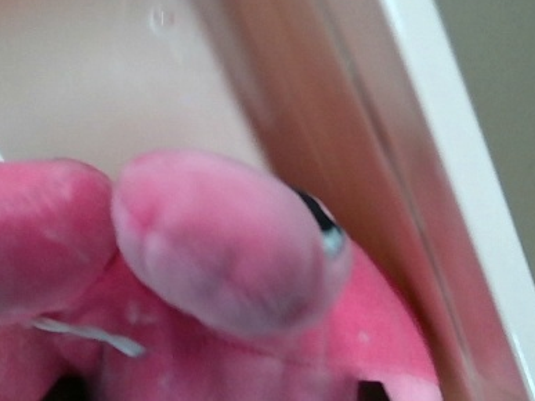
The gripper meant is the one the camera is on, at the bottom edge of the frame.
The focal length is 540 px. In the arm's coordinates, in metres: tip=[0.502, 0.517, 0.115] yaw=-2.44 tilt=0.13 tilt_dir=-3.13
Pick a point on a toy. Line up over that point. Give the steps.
Toy: at (217, 245)
Going straight down, the gripper lands at: (225, 400)
Offset right in the picture ≈ -0.001 m
Offset up in the picture ≈ 0.059 m
Picture right, in the arm's axes = (cos(yaw), sin(yaw)) = (cos(-2.44), sin(-2.44)) = (-0.764, -0.645)
Picture up, in the arm's axes = (-sin(yaw), cos(yaw)) = (0.645, -0.764)
Move = offset right × picture right + offset up × picture up = -0.001 × (-0.764, -0.645) + 0.059 × (0.645, -0.764) = (0.039, -0.044) m
Target = tip + move = (0.502, 0.517) + (0.039, -0.044) = (0.541, 0.473) m
Length of the move = √(0.039² + (-0.044)²) = 0.059 m
Already lined up (within 0.02 m)? 0.059 ≥ 0.02, so no
